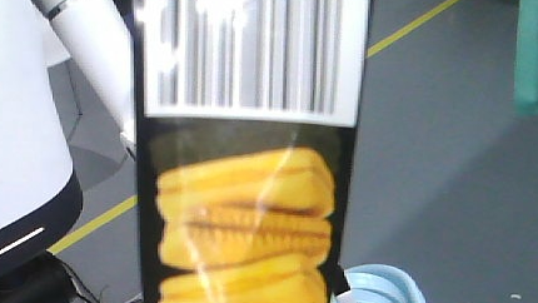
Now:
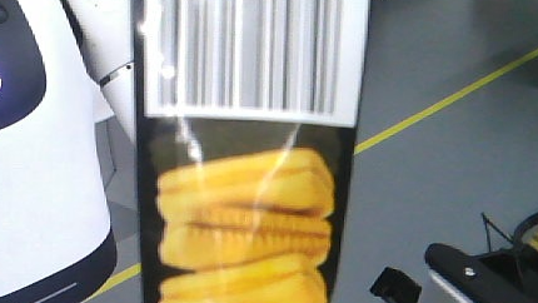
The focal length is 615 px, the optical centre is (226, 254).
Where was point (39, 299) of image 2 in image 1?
[4, 247]
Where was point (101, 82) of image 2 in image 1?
[50, 14]
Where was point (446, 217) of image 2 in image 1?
[417, 143]
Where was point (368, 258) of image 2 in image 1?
hidden
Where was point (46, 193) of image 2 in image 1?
[0, 136]
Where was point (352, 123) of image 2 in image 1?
on the gripper
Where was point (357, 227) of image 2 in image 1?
hidden
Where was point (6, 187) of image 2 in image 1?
out of view
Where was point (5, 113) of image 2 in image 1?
out of view
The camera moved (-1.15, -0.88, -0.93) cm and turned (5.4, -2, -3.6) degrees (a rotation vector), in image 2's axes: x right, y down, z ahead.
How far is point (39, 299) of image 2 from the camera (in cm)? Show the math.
In image 1: (4, 247)
Lens distortion: small
Without the rotation = (4, 247) rotated by (-5.4, 2, 3.6) degrees = (27, 292)
Shift in x = 27 - 39 = -12 px
Pixels from centre = 27 - 226 = -199 px
Depth = (focal length × move right - pixels from centre × move ahead) / shift = (615 × (-1.15) - (-199) × (-0.93)) / (-12) = (-707.25 - 185.07) / (-12) = -892.32 / (-12) = 74.4 cm
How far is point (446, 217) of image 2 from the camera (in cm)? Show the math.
In image 1: (417, 143)
Lens distortion: small
Without the rotation = (417, 143) rotated by (-5.4, 2, 3.6) degrees = (443, 214)
Shift in x = 443 - 446 = -3 px, too small to triangulate
Estimated depth ≈ 233.2 cm
